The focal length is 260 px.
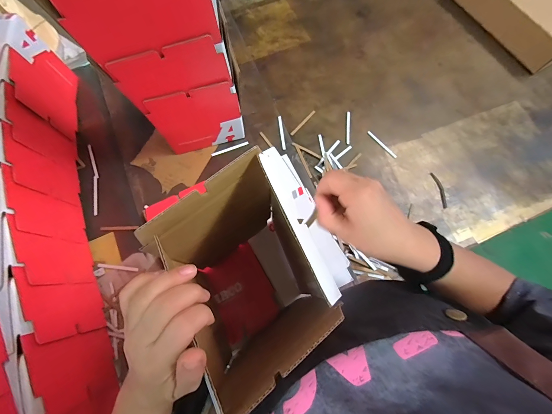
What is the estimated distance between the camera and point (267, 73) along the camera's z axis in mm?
698

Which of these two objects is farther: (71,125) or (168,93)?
(71,125)

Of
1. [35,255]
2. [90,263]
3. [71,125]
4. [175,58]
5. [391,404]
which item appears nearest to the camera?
[391,404]

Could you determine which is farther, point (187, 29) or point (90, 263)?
point (90, 263)

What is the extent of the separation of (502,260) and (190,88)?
171.1 cm

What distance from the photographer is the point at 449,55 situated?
0.719 metres

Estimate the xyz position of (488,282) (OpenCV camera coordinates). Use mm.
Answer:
(232, 82, 281)

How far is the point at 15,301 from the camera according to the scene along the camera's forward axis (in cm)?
36.8

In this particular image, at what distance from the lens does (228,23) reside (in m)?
0.741

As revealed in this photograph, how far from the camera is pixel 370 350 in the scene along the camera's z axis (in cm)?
20.6

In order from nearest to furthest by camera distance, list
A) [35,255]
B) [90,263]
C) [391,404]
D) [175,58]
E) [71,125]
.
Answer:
[391,404], [175,58], [35,255], [90,263], [71,125]

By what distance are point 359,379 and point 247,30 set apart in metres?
0.855

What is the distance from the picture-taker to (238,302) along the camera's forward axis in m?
0.534

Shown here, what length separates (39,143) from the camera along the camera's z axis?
1.647 feet

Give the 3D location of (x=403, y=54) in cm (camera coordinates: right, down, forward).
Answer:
(35.6, -42.6, 72.1)

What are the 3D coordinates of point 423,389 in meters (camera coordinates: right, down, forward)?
(0.102, 0.125, 0.177)

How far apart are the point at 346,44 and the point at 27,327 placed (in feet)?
2.992

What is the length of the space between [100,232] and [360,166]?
61.6 centimetres

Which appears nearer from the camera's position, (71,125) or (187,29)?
(187,29)

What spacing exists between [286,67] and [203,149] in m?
0.325

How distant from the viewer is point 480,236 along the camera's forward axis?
22.94 inches

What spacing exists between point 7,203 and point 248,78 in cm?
56.4

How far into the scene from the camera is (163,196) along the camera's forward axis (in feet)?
1.964
